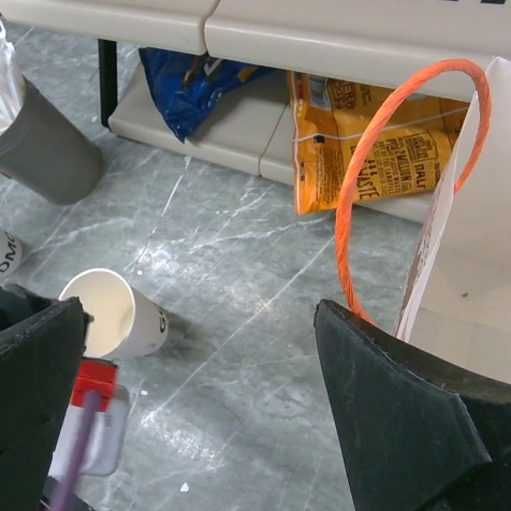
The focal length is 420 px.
Tell me the gap between the fingertips and the paper bag at [477, 294]. Report lengths in inches. Just the number. 14.4
How far must the jaws travel forward to reach the level of the small paper cup at [104, 294], in inches? Just the number. 6.5
Lateral offset direction of the small paper cup at [104, 294] relative to the TCP: left or right? left
